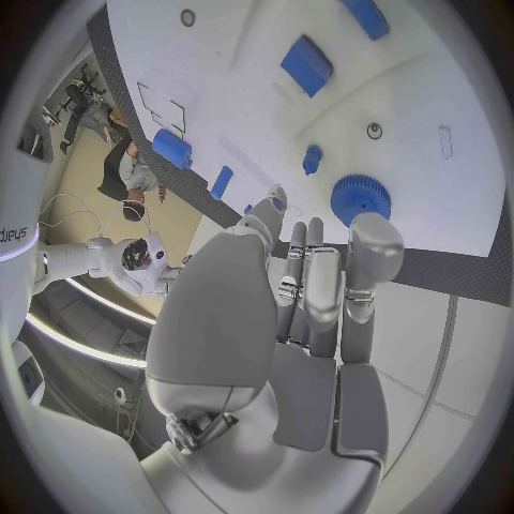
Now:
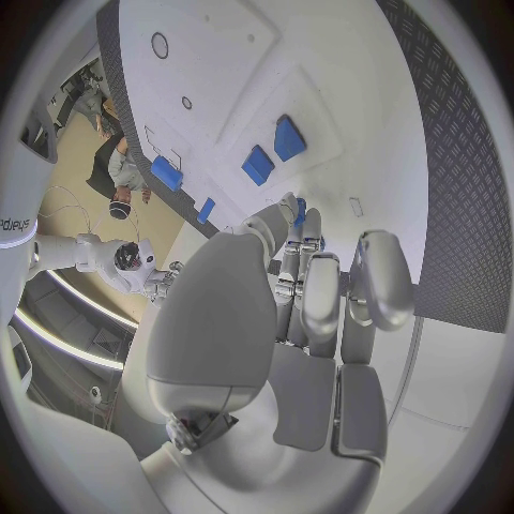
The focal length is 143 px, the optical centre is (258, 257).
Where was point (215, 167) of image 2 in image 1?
[231, 113]
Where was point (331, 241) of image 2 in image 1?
[396, 203]
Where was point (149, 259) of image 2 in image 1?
[159, 255]
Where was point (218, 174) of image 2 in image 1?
[236, 122]
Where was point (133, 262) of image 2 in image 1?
[142, 261]
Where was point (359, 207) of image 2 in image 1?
[444, 143]
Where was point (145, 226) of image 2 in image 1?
[162, 225]
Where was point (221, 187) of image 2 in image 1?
[240, 145]
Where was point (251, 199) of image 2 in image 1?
[283, 152]
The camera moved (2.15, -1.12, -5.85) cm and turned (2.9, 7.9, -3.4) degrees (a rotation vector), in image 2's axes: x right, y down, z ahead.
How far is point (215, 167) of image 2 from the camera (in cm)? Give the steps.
In image 1: (231, 113)
Lens distortion: too large to triangulate
Depth ≈ 16.7 cm
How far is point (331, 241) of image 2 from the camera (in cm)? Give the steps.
In image 1: (396, 203)
Lens distortion: too large to triangulate
Depth ≈ 17.0 cm
